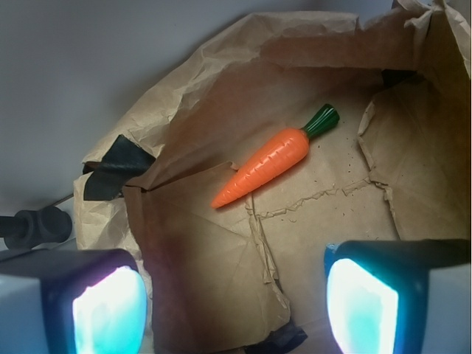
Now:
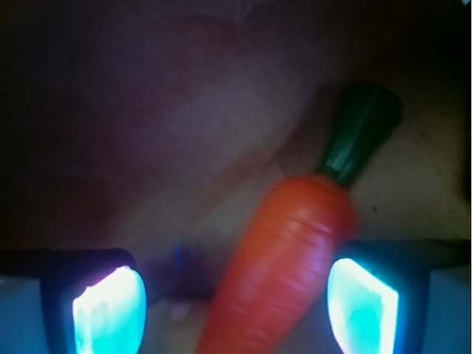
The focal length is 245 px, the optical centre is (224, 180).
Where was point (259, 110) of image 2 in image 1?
[283, 96]
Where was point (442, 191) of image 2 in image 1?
[348, 144]
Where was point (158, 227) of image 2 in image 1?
[228, 135]
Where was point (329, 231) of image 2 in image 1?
[299, 143]
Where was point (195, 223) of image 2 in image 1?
[244, 138]
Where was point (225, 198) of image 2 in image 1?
[260, 130]
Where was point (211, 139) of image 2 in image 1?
[262, 103]
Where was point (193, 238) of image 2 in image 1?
[241, 145]
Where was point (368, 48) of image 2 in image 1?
[332, 82]
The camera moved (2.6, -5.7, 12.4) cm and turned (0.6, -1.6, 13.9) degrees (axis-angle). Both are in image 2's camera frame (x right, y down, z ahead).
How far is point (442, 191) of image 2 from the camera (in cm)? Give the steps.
Match in image 1: (348, 144)
Lens distortion: too large to triangulate
Estimated depth ≈ 7.7 cm
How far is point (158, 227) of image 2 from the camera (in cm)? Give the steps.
Match in image 1: (228, 135)
Lens distortion: small
Without the rotation = (228, 135) rotated by (-0.6, 1.6, -13.9) degrees = (224, 137)
Shift in y = 137 − 227 = -90 px
Pixels from centre = 137 − 180 = -43 px
Depth = (focal length × move down − pixels from centre × move ahead) / shift = (245 × (-5.7) − (-43) × 12.4) / (-90) = (-1396.5 − (-533.2)) / (-90) = -863.3 / (-90) = 9.6 cm
